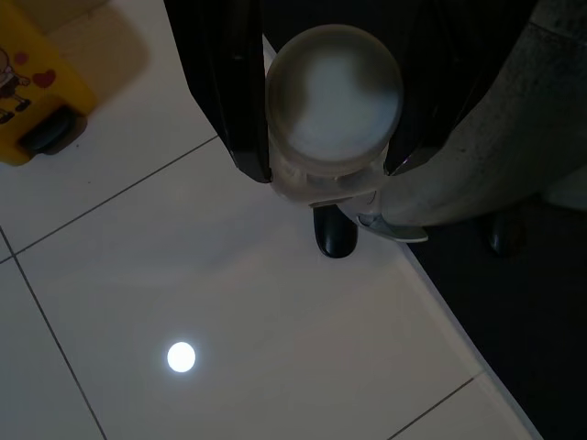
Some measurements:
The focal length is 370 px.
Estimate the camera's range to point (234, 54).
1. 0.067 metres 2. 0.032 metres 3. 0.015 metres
1. 0.067 metres

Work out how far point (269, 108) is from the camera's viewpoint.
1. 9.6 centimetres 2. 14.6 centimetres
1. 9.6 centimetres

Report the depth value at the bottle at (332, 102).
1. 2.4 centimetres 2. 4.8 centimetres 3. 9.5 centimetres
3. 9.5 centimetres

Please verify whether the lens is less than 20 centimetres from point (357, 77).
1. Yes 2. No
1. Yes

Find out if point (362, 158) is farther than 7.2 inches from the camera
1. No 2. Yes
1. No

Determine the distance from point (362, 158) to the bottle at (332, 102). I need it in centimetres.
1.8 centimetres

